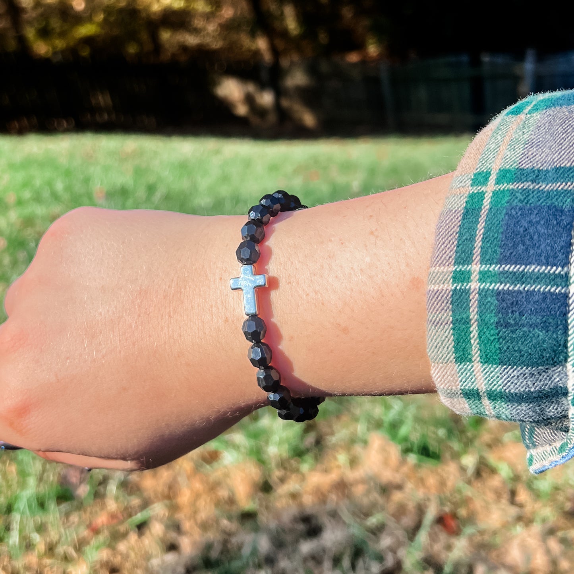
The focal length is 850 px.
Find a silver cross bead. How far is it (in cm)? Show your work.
Location: (248, 287)
Edges: (247, 265), (251, 314)
Size in pixels = √((251 − 247)² + (314 − 265)²) = 49 px
Real size ≈ 1.5 cm
Distance from the camera = focal length × real size / size in pixels = 850 × 1.5 / 49 = 26.0 cm
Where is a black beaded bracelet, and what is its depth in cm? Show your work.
Location: (251, 309)
Edges: (254, 205), (280, 417)
Size in pixels = √((280 − 254)² + (417 − 205)²) = 214 px
Real size ≈ 6.6 cm
Distance from the camera = focal length × real size / size in pixels = 850 × 6.6 / 214 = 26.2 cm
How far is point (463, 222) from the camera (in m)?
0.232
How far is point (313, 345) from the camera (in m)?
0.257
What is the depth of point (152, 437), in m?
0.278
